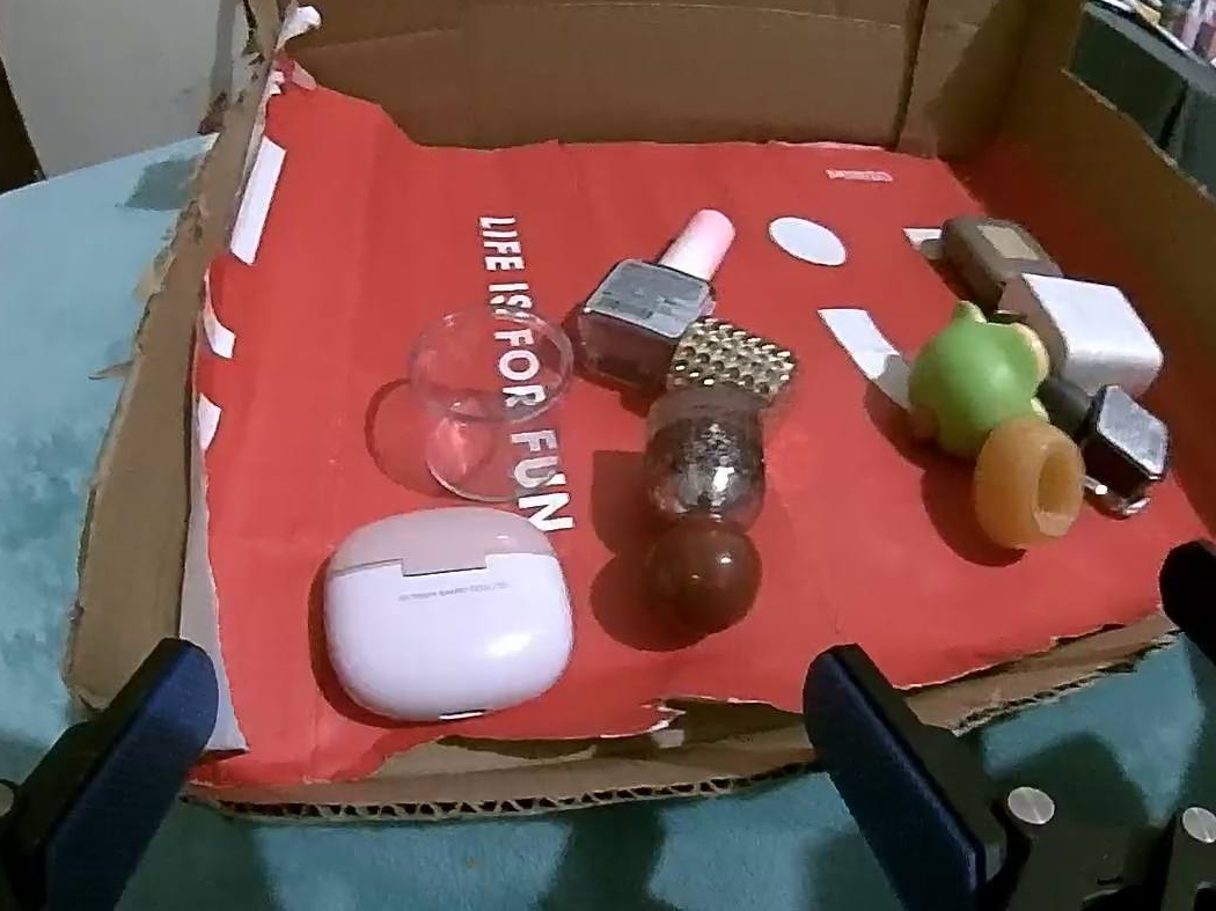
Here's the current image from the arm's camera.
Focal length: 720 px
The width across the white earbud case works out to 2.0in.
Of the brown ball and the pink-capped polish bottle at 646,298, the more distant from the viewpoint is the pink-capped polish bottle.
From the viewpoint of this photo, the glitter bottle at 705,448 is 6.2in away.
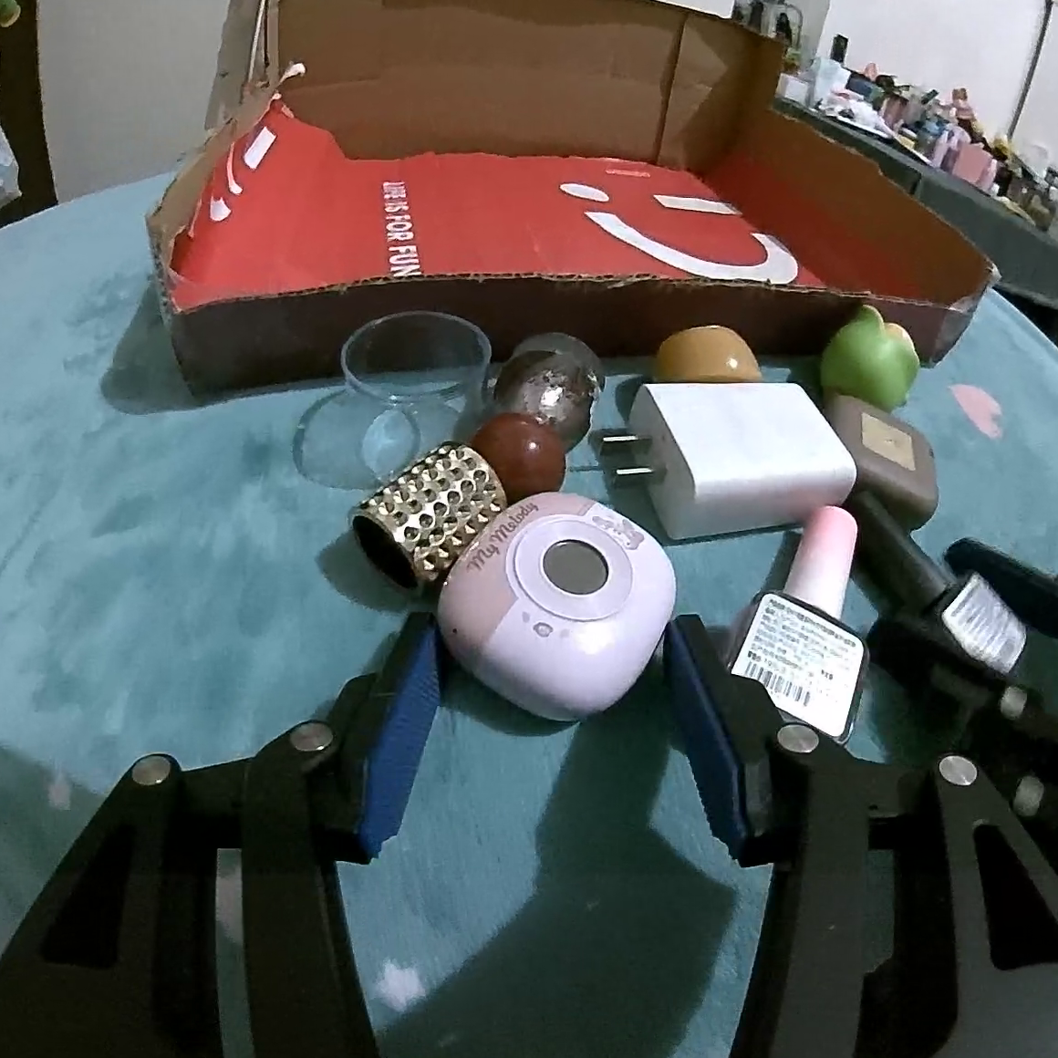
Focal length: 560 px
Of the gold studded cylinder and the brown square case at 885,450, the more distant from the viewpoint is the brown square case.
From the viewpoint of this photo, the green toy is 7.4in away.
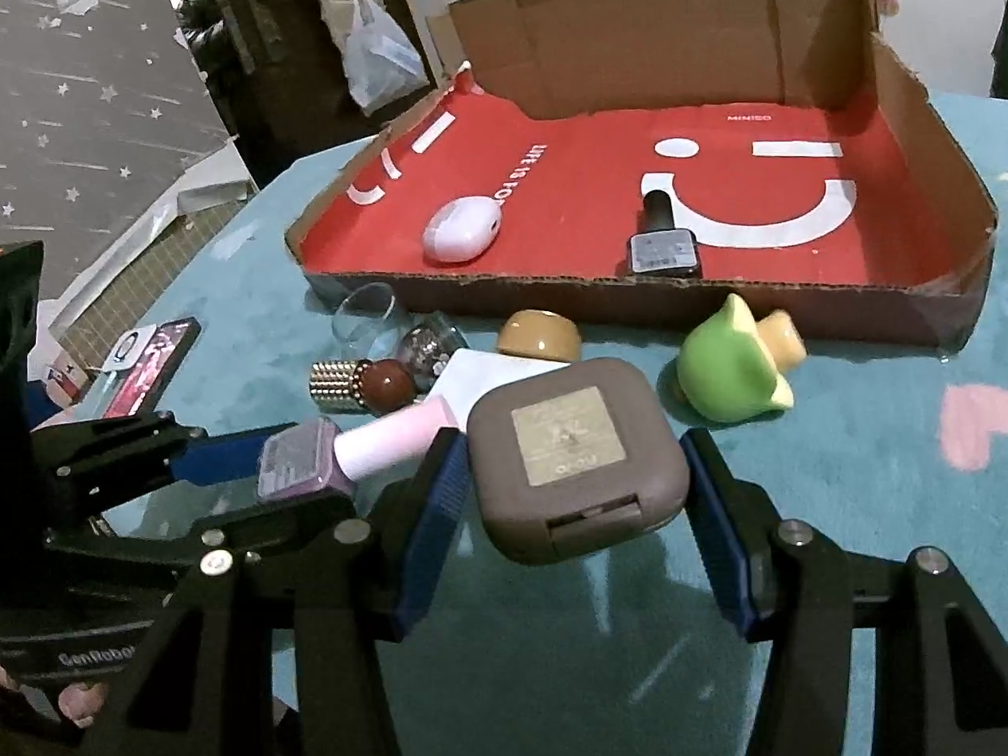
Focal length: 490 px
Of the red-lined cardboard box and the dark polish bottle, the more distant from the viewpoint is the dark polish bottle.
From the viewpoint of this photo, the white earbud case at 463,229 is 11.0in away.
